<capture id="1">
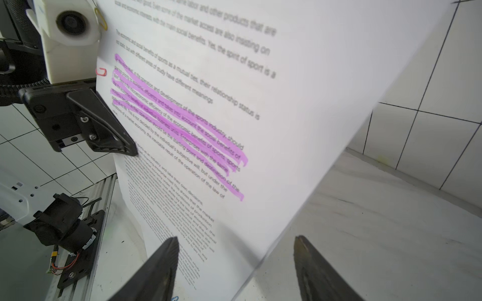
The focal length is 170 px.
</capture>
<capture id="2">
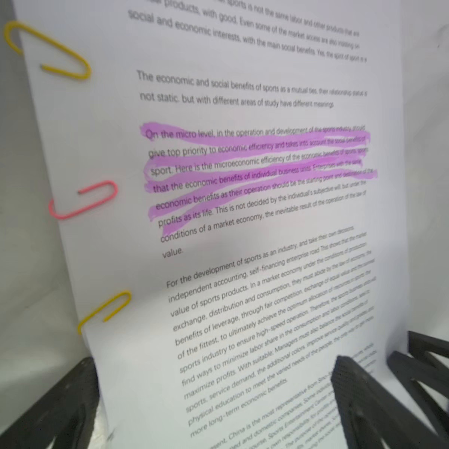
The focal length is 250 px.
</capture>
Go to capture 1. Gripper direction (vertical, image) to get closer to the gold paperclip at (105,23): up.
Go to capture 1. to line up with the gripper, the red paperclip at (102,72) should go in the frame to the right.
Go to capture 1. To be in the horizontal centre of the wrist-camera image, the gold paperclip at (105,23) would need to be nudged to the right.
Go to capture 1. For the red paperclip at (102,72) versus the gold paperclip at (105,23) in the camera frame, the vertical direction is down.
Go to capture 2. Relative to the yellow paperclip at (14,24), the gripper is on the right.
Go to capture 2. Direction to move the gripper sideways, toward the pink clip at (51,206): left.
